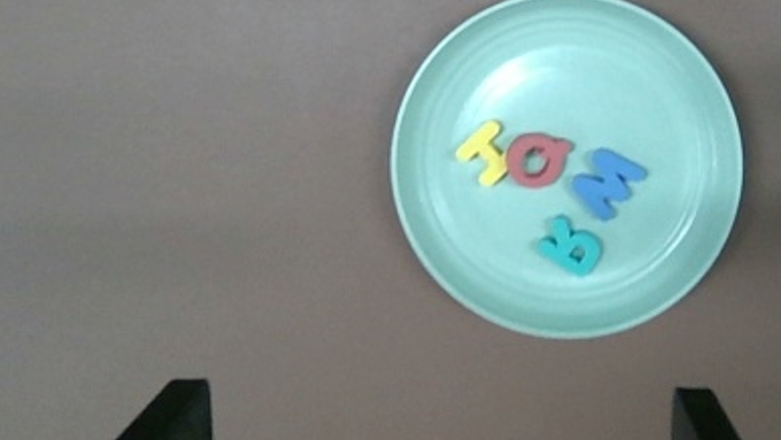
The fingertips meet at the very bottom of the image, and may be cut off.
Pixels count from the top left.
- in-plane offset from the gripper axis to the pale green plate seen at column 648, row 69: 0.099 m right; 0.071 m up
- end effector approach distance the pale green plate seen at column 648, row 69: 0.292 m
